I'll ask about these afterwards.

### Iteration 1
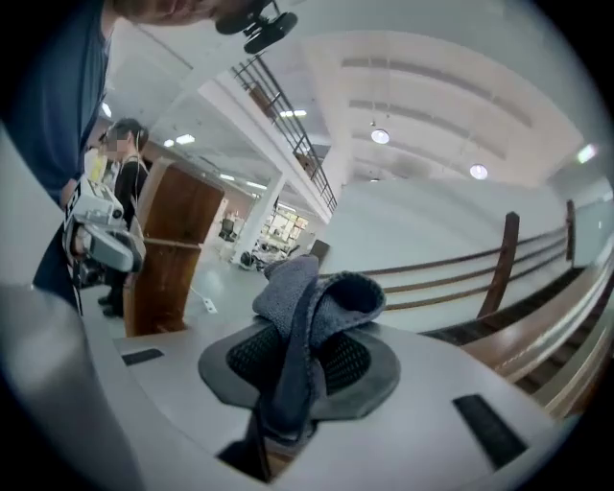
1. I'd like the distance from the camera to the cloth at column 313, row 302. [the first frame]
Approx. 0.08m

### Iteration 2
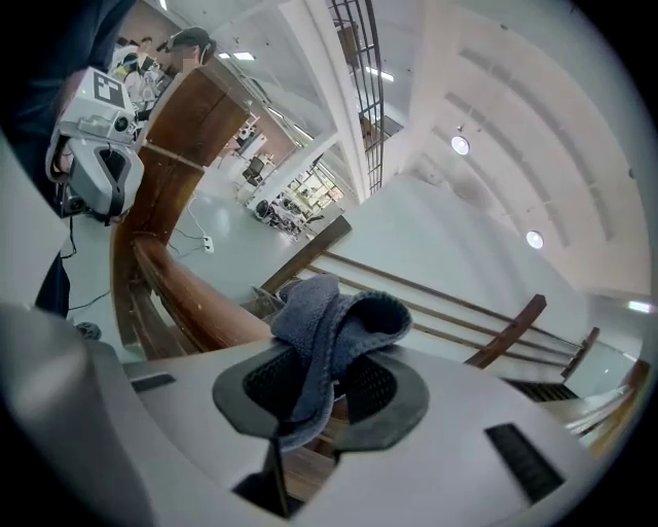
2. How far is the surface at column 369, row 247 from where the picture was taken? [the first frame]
Approx. 1.38m
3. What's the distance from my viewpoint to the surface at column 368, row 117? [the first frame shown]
Approx. 3.10m
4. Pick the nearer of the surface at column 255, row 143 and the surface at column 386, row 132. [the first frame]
The surface at column 255, row 143
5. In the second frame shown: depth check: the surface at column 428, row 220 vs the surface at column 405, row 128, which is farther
The surface at column 405, row 128
